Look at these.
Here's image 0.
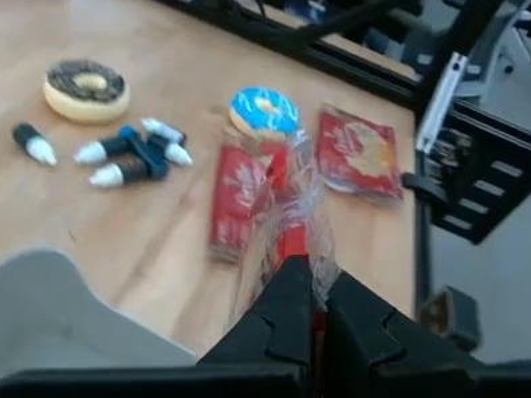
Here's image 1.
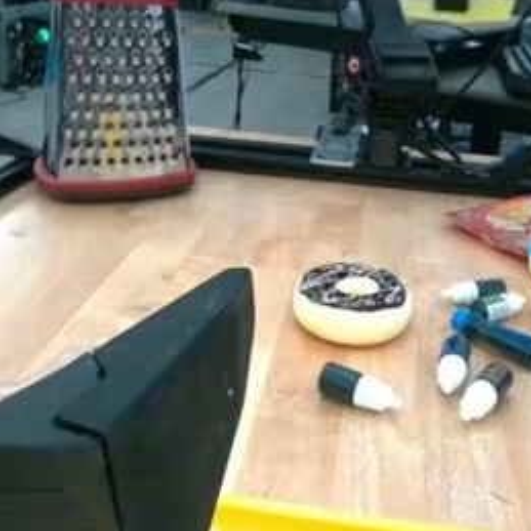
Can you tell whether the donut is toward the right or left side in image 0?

Left.

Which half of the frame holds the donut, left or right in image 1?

Right.

